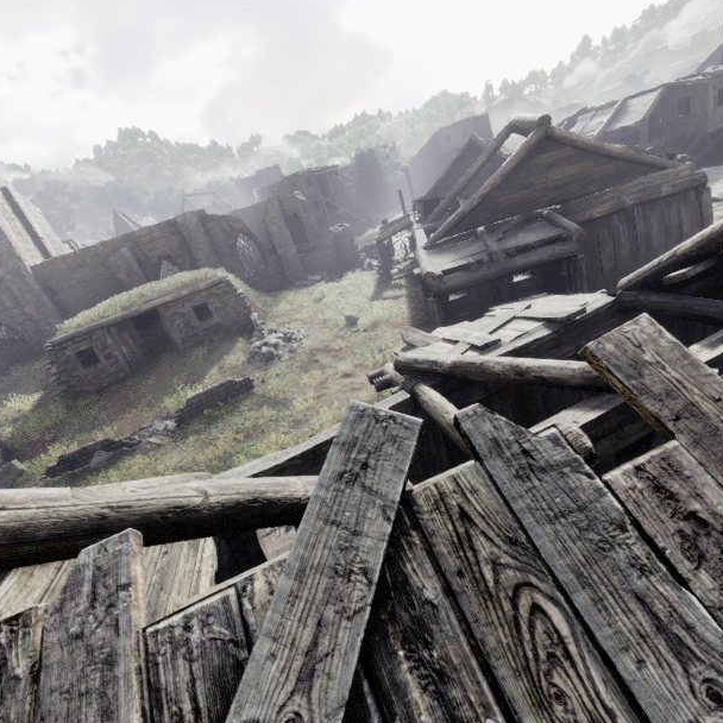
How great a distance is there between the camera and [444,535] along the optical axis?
157 centimetres

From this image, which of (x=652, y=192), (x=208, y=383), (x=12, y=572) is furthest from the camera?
(x=208, y=383)

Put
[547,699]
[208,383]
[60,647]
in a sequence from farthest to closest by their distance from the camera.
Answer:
[208,383] > [60,647] > [547,699]

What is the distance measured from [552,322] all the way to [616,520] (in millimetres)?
6852

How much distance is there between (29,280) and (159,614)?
26.2m

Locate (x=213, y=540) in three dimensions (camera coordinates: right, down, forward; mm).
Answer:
(-2431, 2946, 6259)

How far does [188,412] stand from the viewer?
14667mm

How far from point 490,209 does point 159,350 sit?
16915 mm

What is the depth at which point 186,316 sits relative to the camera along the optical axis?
62.2 ft

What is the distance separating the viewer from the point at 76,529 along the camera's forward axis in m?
2.40

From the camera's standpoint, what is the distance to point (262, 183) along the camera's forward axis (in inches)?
2400

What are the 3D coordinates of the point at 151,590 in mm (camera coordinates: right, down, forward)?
(-2345, 2562, 4258)

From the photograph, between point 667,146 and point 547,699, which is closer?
point 547,699

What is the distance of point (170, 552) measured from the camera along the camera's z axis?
4.90m

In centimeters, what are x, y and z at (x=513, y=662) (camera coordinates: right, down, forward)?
(53, 106, 132)

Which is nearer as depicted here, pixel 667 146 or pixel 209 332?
pixel 209 332

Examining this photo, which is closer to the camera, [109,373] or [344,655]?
[344,655]

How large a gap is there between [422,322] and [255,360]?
7.60m

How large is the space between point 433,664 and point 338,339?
51.8 ft

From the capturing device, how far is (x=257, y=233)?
4502 cm

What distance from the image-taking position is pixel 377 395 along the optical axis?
13.6 meters

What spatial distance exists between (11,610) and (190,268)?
85.8 ft

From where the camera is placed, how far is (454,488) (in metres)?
1.66
